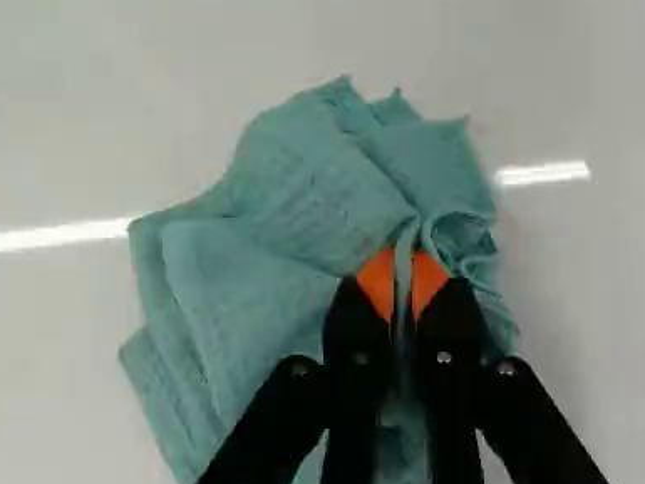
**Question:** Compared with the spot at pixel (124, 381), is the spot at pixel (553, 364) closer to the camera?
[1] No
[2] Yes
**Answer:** 2

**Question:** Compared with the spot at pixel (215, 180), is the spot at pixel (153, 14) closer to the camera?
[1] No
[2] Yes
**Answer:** 1

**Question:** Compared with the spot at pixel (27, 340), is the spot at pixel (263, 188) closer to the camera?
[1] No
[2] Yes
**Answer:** 2

